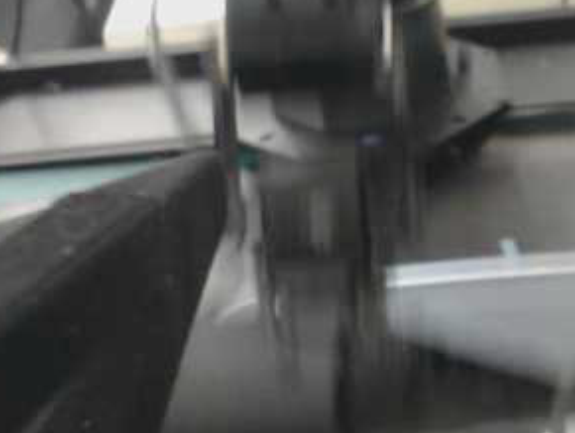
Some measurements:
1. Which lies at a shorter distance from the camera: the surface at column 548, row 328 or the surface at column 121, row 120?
surface at column 548, row 328
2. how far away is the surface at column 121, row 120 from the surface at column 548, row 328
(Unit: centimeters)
40.0
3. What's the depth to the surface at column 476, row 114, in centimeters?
78.3
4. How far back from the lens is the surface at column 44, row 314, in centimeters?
10.2
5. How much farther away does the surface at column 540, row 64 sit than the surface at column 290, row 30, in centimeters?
48.2
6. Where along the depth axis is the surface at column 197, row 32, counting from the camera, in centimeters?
107.2
